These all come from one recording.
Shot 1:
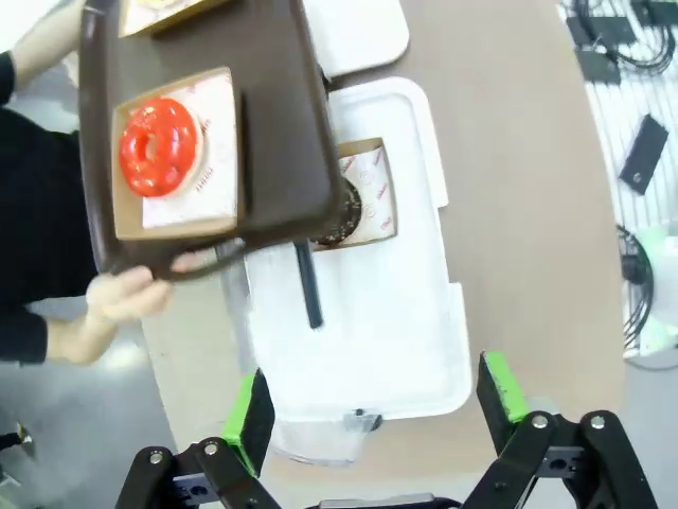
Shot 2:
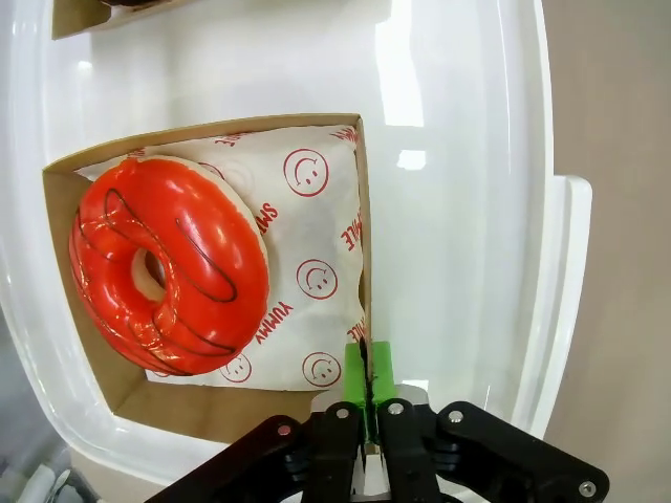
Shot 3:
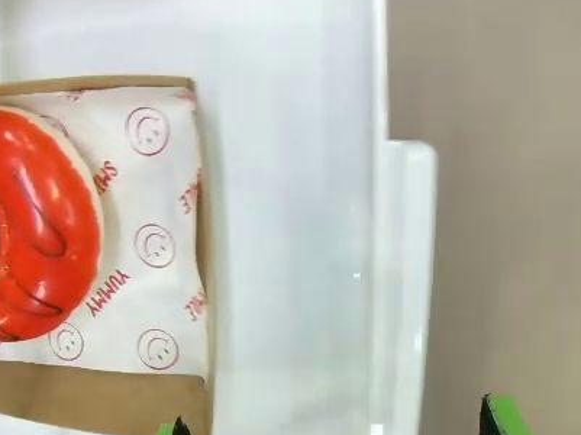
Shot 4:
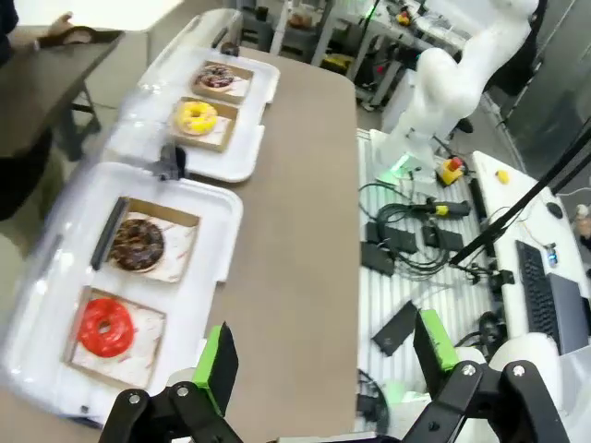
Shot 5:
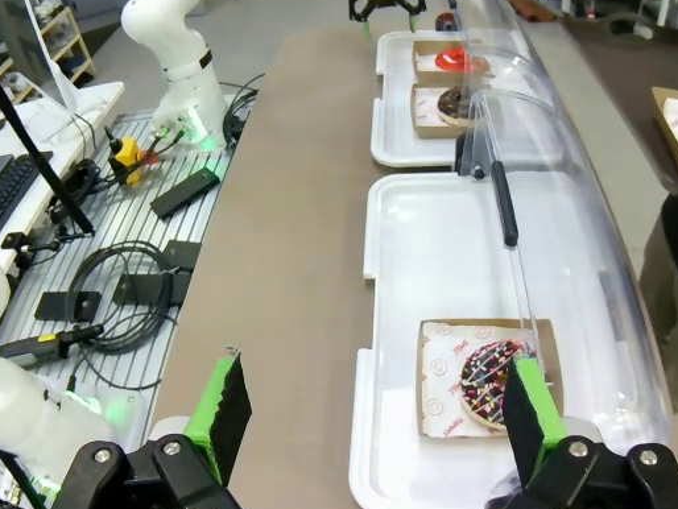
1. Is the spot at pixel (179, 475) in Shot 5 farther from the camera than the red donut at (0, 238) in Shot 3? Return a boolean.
false
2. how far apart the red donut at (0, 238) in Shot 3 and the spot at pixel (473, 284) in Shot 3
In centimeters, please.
17.9
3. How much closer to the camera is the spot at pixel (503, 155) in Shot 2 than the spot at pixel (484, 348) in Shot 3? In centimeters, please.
7.7
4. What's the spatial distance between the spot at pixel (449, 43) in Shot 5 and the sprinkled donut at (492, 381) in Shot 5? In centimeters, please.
74.2
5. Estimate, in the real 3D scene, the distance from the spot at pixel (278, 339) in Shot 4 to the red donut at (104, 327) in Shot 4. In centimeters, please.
27.6
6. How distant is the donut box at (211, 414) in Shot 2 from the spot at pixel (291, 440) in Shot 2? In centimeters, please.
9.5
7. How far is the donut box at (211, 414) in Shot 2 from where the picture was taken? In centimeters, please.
16.9
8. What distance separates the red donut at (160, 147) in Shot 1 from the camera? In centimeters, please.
29.6
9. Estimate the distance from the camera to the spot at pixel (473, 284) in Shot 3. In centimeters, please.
19.9
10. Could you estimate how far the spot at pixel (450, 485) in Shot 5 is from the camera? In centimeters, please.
41.0
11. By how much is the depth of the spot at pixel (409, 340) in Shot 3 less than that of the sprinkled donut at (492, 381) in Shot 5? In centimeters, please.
27.2
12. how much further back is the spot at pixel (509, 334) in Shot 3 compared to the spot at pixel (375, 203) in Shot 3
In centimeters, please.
3.0
